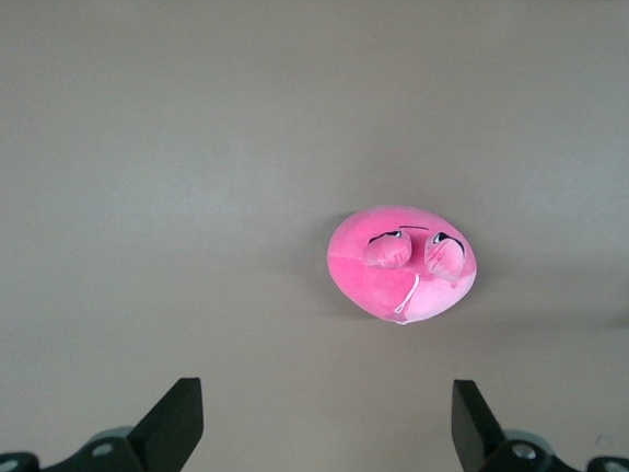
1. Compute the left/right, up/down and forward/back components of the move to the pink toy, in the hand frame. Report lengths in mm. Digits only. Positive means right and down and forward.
+58, -21, +280
